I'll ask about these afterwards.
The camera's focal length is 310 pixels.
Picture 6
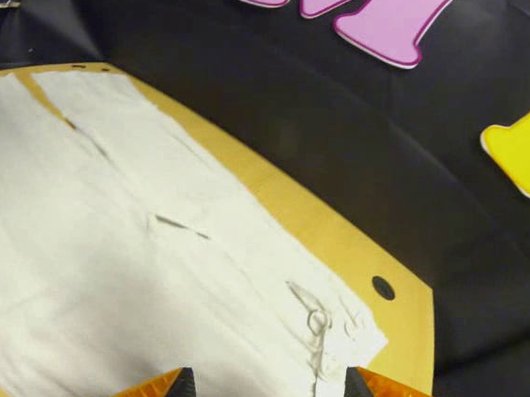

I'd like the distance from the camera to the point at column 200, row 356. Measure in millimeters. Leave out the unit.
219
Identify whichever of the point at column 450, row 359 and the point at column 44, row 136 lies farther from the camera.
point at column 450, row 359
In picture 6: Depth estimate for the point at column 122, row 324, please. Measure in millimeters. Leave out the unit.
209
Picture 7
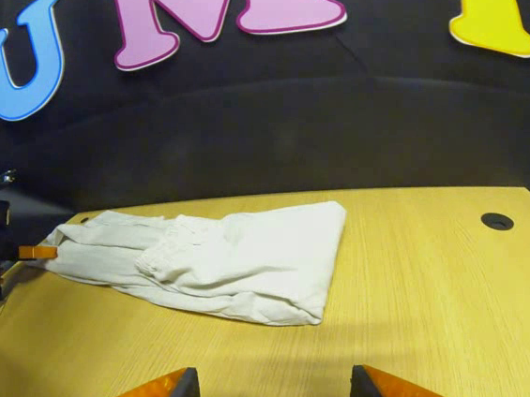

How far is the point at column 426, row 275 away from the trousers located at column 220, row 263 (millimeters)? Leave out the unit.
242
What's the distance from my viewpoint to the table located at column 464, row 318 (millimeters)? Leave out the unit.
226
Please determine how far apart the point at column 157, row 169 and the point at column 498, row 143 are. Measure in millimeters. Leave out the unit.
650
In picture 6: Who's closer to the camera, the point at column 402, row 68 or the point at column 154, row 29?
point at column 402, row 68
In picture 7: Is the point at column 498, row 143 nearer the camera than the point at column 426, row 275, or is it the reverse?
point at column 426, row 275
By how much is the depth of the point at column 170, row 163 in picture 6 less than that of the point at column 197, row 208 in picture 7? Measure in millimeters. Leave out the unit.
123
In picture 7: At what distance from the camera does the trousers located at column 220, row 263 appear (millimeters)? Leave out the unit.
334
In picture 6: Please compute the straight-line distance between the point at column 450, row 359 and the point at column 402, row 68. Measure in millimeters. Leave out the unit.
713
